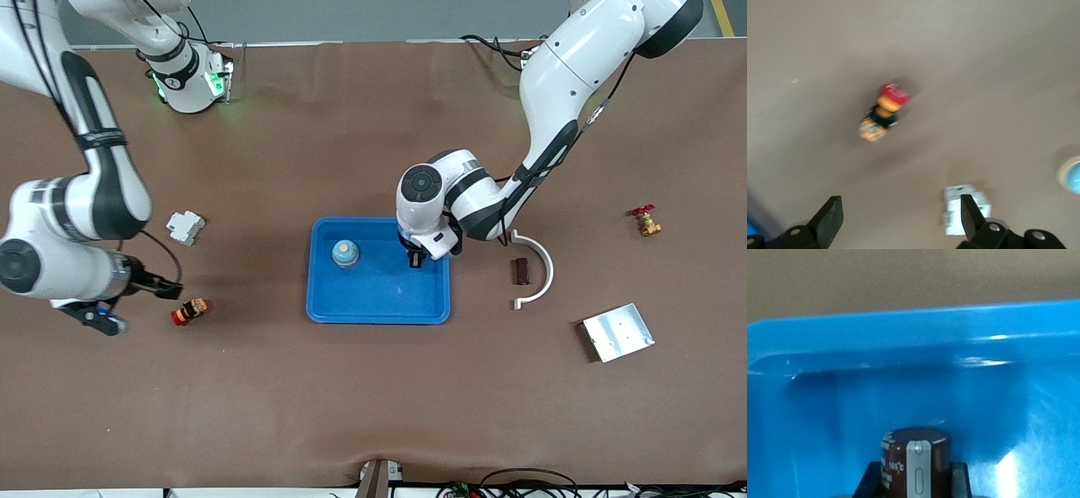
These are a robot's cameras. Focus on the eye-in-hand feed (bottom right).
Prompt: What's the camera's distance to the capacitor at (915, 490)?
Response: 13 centimeters

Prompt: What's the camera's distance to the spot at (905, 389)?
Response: 16 centimeters

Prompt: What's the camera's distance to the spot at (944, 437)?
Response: 14 centimeters

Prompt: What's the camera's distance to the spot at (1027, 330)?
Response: 12 centimeters

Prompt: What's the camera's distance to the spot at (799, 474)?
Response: 17 centimeters

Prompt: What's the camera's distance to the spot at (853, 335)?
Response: 12 centimeters

